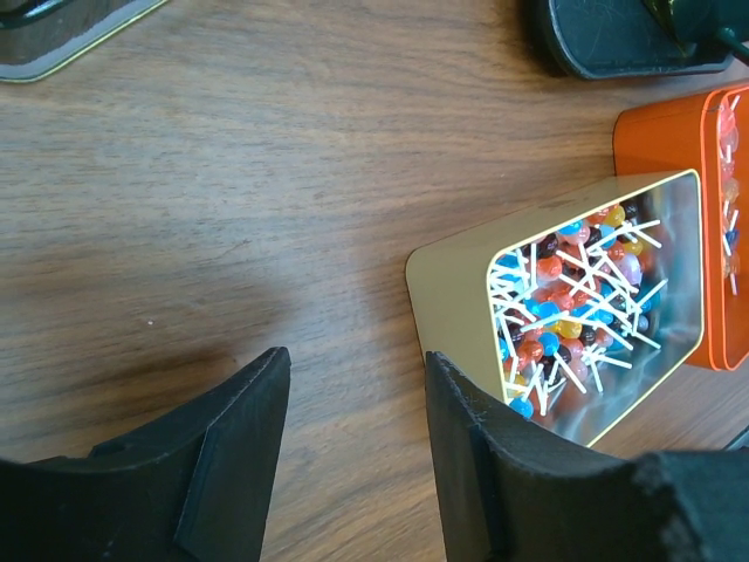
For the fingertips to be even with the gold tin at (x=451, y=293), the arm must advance 43 millimeters.
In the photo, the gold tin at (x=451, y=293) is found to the right of the gripper.
